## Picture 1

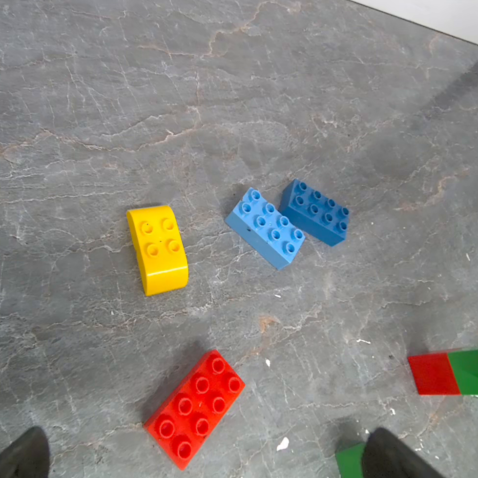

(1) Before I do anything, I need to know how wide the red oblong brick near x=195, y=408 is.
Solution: 3.4 cm.
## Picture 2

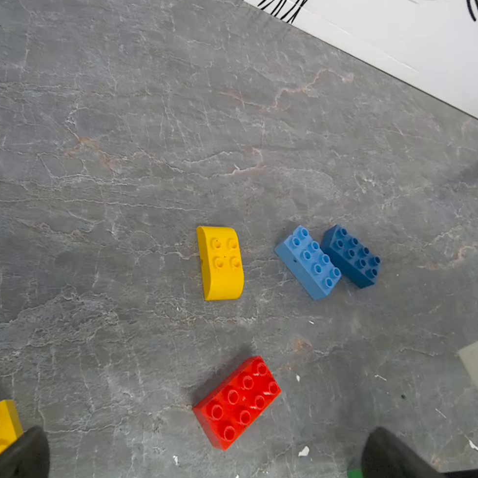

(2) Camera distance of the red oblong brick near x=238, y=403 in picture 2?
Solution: 24.3 cm.
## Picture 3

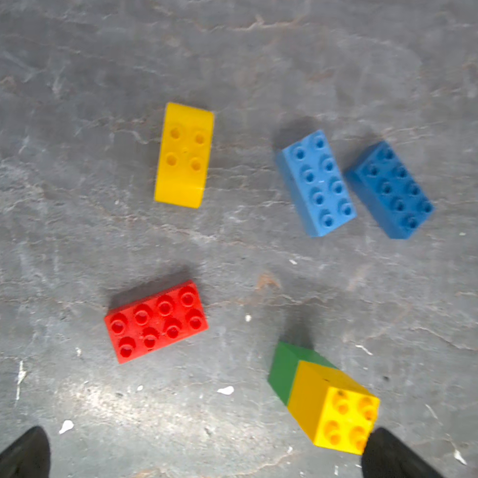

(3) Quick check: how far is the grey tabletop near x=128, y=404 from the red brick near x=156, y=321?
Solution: 6.7 cm.
